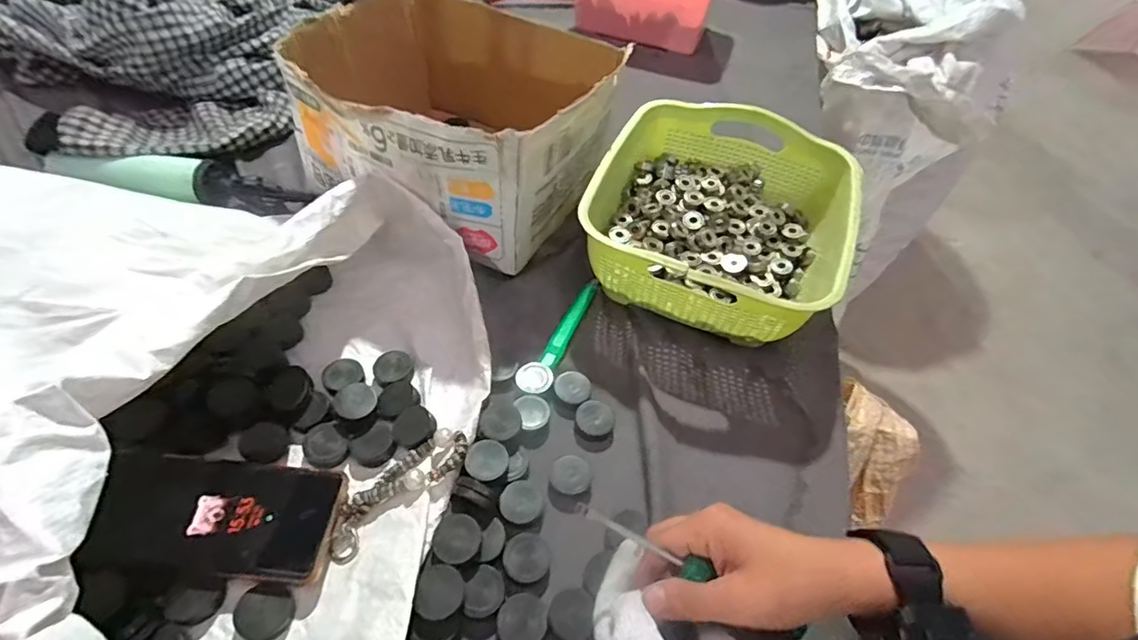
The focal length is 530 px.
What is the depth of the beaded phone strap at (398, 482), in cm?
38.6
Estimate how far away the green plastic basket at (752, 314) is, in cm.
53.3
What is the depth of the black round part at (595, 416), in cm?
45.6
